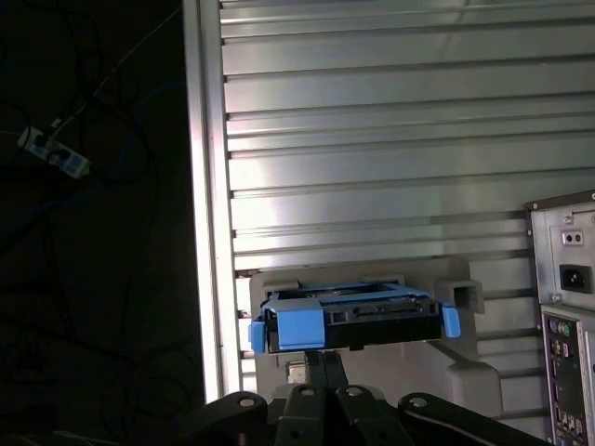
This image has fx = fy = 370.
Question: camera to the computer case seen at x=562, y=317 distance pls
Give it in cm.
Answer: 32.8

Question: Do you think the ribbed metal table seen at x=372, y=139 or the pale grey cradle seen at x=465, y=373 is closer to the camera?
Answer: pale grey cradle

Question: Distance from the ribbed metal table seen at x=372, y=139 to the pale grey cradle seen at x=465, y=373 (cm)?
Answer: 23.6

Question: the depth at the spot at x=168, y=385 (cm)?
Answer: 116.3

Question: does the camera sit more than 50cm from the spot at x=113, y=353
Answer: yes

